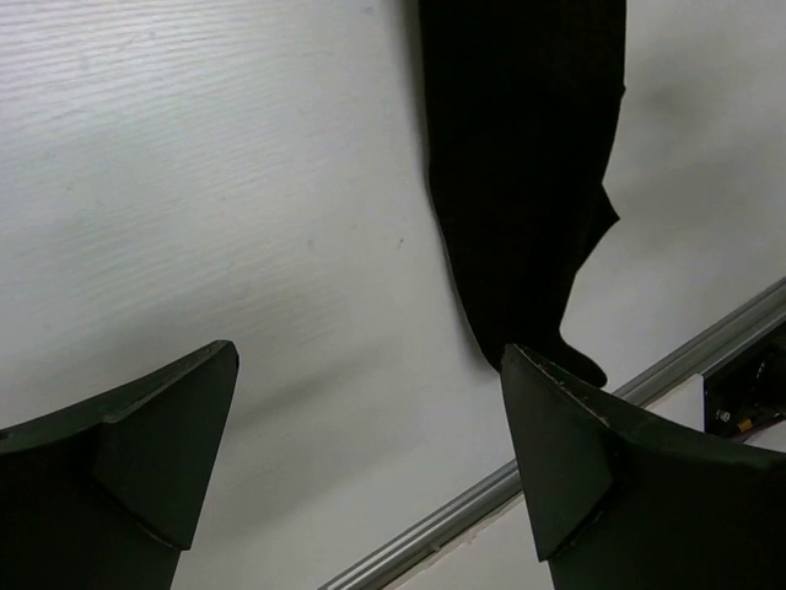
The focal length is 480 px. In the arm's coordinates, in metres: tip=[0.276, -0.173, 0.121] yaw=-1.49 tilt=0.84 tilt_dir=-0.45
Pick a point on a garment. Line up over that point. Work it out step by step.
Garment: at (525, 89)
Going straight down, the gripper lands at: (268, 296)
Offset right in the image ≈ 0.142 m
Offset up in the image ≈ 0.110 m
Image right, in the arm's axes = (cos(yaw), sin(yaw)) = (cos(-1.49), sin(-1.49)) = (0.081, -0.997)
Image up, in the arm's axes = (-sin(yaw), cos(yaw)) = (0.997, 0.081)
Move = offset right · image right + offset up · image up = 0.142 · (0.081, -0.997) + 0.110 · (0.997, 0.081) = (0.121, -0.133) m
Goal = tip + move = (0.276, -0.173) + (0.121, -0.133) = (0.397, -0.306) m
Distance to move = √(0.121² + (-0.133)²) = 0.180 m
Lined up already (within 0.02 m)? 0.180 ≥ 0.02, so no
